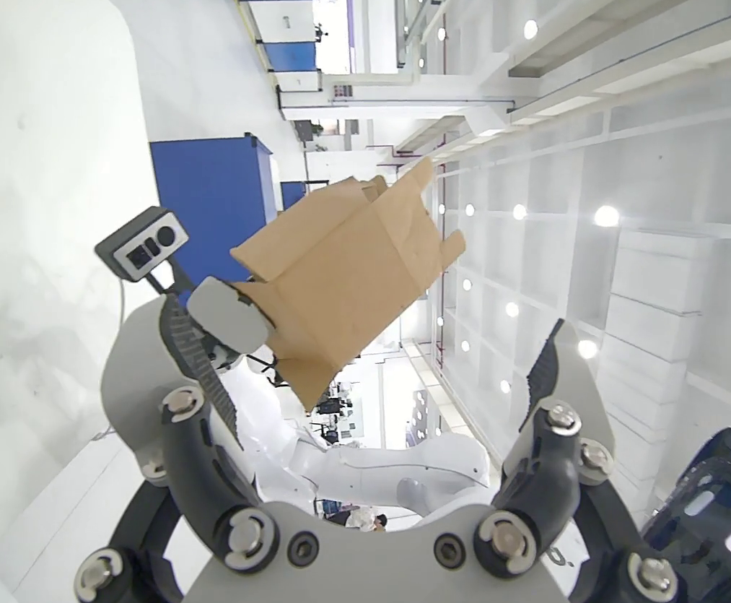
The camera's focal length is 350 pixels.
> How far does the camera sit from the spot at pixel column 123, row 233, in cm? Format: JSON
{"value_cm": 27.9}
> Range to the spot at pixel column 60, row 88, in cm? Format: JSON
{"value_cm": 40.3}
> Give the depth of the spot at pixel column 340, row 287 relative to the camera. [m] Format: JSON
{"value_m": 0.208}
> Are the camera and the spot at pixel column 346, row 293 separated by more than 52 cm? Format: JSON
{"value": false}
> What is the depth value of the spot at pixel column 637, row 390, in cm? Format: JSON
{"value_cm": 422.3}
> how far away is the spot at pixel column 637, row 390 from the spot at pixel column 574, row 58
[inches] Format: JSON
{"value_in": 174.3}
